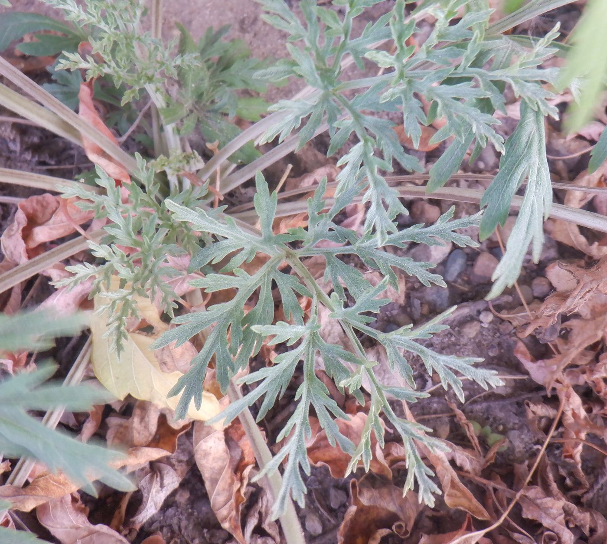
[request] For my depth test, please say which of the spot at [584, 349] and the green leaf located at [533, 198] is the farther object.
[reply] spot at [584, 349]
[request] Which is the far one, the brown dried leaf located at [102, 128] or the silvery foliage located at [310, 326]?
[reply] brown dried leaf
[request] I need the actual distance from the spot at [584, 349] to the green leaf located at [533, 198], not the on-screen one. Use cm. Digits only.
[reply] 10.2
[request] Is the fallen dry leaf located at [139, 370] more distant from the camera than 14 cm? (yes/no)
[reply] yes
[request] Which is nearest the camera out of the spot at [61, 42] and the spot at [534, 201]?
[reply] spot at [534, 201]
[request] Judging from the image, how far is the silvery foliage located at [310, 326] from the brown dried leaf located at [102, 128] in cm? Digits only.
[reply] 11.6
